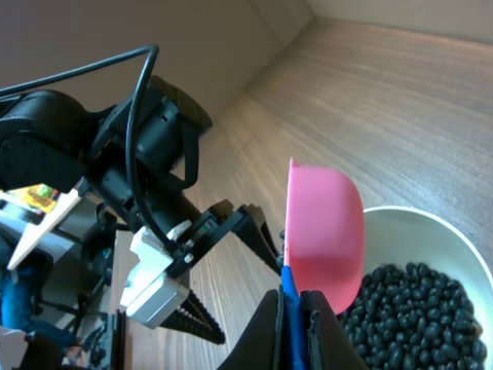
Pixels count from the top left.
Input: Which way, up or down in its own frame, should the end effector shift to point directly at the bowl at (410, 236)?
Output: Down
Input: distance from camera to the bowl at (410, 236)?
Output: Approximately 274mm
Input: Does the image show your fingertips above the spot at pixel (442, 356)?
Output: Yes
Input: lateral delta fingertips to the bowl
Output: Right 93mm
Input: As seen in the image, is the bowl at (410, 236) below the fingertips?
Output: No
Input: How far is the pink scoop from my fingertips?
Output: Approximately 36mm
